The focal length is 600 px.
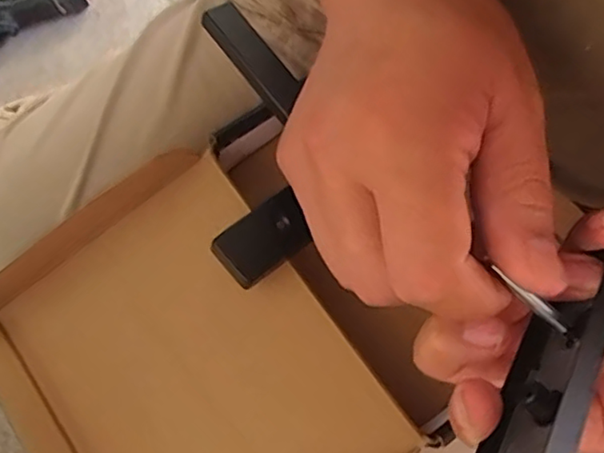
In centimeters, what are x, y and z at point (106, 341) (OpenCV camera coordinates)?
(-9.8, 5.8, 30.5)

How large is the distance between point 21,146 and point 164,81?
90 mm

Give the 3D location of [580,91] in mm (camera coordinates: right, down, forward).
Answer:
(132, -64, 284)

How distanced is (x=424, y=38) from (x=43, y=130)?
23.7 cm

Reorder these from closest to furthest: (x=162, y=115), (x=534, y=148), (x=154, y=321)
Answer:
1. (x=534, y=148)
2. (x=154, y=321)
3. (x=162, y=115)

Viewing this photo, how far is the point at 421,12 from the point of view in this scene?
207mm

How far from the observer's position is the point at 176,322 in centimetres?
30.8

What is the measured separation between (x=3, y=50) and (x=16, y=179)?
685mm

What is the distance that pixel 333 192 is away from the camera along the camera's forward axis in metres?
0.209

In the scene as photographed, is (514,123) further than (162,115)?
No

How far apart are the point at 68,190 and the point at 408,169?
0.213 meters

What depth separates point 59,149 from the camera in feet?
1.100

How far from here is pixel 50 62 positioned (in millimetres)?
927

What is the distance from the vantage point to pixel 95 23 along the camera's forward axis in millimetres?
922

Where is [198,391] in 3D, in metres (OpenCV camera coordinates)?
(-0.051, 0.082, 0.302)

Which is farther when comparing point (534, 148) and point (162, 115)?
point (162, 115)

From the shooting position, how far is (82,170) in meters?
0.328

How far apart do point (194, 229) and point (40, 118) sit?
0.122m

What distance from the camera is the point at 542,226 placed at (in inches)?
7.68

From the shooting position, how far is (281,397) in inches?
12.03

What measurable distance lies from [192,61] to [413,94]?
201mm

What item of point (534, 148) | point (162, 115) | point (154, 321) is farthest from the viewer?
point (162, 115)
